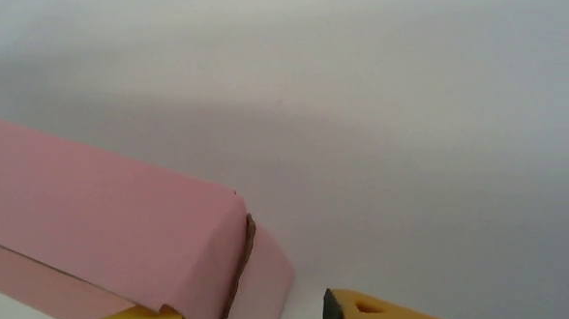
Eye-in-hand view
Where in the image can you see the box? Not visible? Then just say n/a.

(95, 217)

